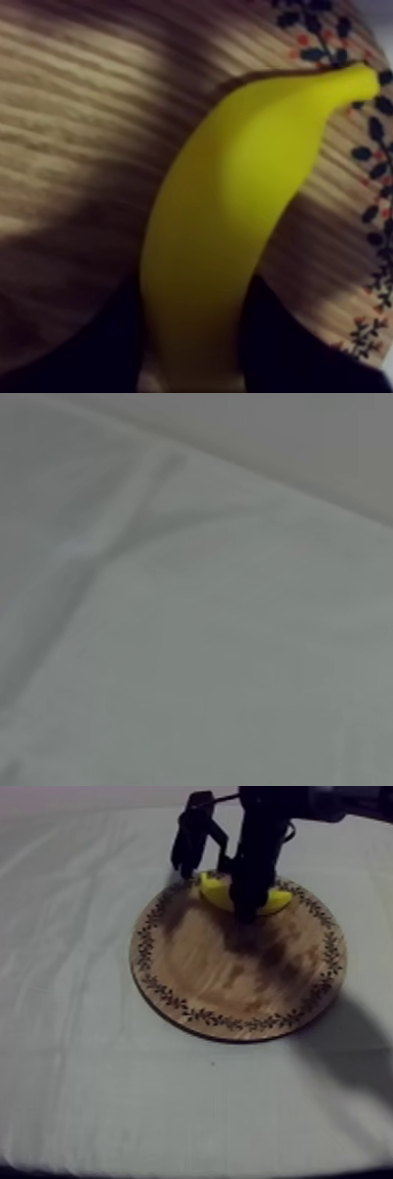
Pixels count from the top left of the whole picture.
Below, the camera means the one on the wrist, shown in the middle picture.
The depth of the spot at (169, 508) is 57.6 centimetres.
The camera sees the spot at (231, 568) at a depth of 53.2 centimetres.
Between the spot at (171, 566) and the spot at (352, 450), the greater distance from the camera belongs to the spot at (352, 450).
